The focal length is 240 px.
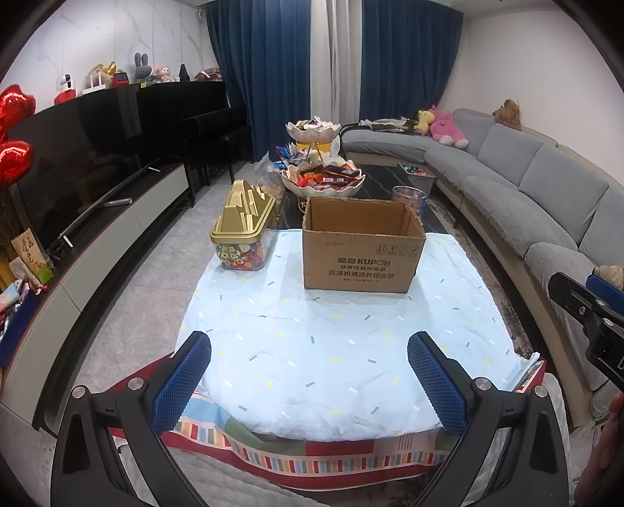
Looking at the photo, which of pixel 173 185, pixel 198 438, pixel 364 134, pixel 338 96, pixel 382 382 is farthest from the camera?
pixel 338 96

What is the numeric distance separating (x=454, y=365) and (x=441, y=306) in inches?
17.83

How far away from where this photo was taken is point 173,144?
1.483m

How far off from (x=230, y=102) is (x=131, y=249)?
2.224m

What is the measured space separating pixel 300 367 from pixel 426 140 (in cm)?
235.6

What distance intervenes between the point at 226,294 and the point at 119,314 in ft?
3.055

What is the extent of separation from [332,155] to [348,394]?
952 millimetres

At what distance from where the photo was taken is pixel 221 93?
2141 mm

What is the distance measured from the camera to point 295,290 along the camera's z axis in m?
0.514

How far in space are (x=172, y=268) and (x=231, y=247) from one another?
0.917 metres

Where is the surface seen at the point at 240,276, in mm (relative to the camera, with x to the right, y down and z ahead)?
(-162, 28, 550)

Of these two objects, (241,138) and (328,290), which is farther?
(241,138)

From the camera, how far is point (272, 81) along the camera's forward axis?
2052 mm

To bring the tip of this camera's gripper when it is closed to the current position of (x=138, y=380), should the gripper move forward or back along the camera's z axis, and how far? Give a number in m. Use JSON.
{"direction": "back", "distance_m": 0.068}

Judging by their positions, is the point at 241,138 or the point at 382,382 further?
the point at 241,138

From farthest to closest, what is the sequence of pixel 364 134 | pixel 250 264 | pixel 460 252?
1. pixel 364 134
2. pixel 460 252
3. pixel 250 264

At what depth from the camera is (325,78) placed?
2.026m

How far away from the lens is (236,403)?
32.4 centimetres

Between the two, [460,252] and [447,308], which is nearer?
[447,308]

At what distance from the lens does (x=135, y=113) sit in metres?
1.126

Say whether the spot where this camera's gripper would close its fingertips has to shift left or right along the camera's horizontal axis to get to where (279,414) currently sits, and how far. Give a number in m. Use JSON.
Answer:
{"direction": "left", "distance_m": 0.046}

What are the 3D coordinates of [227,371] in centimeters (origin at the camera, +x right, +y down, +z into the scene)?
(-14.0, 18.3, 36.9)

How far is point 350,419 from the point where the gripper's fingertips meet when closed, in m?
0.270

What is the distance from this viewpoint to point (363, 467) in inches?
13.11

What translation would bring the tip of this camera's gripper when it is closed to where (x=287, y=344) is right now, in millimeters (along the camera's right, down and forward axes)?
(-39, 108, 284)

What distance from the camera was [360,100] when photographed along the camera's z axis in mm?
2239

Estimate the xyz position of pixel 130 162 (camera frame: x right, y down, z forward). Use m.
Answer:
(-1.282, -0.739, 1.252)
